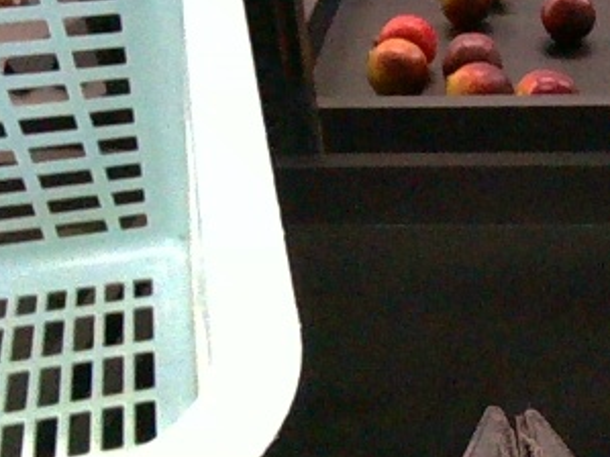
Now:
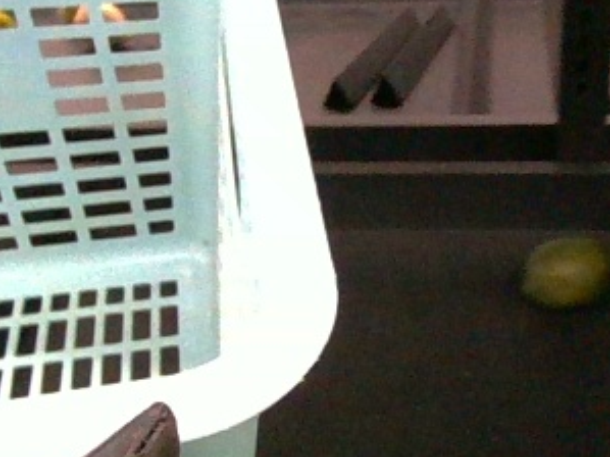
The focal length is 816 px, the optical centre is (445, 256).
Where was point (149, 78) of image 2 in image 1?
[111, 63]
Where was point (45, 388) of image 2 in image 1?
[11, 403]
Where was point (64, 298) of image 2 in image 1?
[31, 301]
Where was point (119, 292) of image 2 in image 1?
[90, 293]
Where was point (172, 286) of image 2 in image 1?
[146, 285]
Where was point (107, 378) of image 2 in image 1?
[77, 389]
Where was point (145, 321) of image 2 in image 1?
[118, 324]
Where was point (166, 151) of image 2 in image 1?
[134, 141]
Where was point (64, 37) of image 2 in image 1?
[14, 20]
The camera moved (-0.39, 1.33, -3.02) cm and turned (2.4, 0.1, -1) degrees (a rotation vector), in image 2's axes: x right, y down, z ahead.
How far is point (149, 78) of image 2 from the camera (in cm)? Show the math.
In image 1: (111, 63)
Lens distortion: small
With the camera's turn undone = (111, 63) rotated by (-2.4, -0.1, 1) degrees = (115, 93)
Shift in x = 115 − 149 = -34 px
Pixels from centre = 115 − 445 = -330 px
Depth = (focal length × move right − pixels from centre × move ahead) ÷ shift = (816 × (-0.39) − (-330) × (-3.02)) ÷ (-34) = (-318.24 − 996.6) ÷ (-34) = -1314.84 ÷ (-34) = 38.7 cm
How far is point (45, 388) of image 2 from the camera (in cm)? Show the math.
In image 1: (11, 403)
Lens distortion: small
With the camera's turn undone = (11, 403) rotated by (-2.4, -0.1, 1) degrees = (3, 431)
Shift in y = 431 − 388 = 43 px
Pixels from centre = 431 − 256 = 175 px
Depth = (focal length × move down − pixels from centre × move ahead) ÷ shift = (816 × 1.33 − 175 × (-3.02)) ÷ 43 = (1085.28 − (-528.5)) ÷ 43 = 1613.78 ÷ 43 = 37.5 cm
